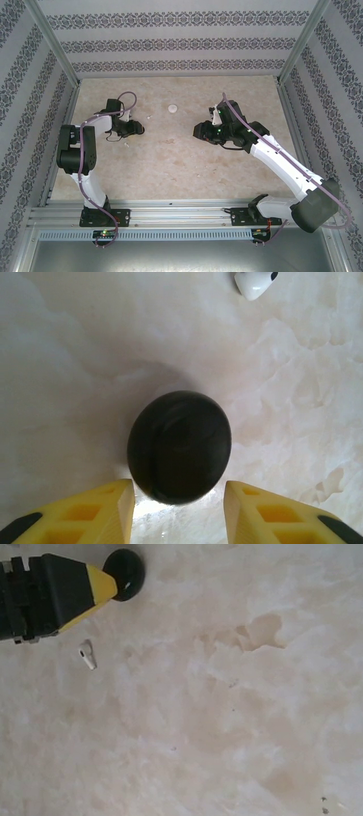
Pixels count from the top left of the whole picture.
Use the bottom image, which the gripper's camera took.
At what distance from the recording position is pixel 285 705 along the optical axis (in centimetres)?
30.1

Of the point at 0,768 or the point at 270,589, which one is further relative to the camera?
the point at 0,768

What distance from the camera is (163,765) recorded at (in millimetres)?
374

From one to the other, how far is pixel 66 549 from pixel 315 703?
35.1 cm

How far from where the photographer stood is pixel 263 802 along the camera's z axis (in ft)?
1.004

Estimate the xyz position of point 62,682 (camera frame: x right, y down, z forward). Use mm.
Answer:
(-142, 3, 487)

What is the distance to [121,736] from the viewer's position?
41.4 centimetres

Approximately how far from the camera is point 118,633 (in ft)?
1.393

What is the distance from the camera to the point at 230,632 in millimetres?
336

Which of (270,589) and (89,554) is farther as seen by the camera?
(89,554)

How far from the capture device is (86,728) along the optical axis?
0.453 metres

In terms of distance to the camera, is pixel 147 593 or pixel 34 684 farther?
pixel 34 684

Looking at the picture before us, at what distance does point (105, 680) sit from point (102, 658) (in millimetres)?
24

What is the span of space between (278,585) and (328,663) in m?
0.072

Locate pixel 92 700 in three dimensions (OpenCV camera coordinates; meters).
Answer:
(-0.097, 0.023, 0.448)

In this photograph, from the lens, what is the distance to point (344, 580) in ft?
0.917

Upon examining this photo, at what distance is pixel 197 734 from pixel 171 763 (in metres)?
0.041

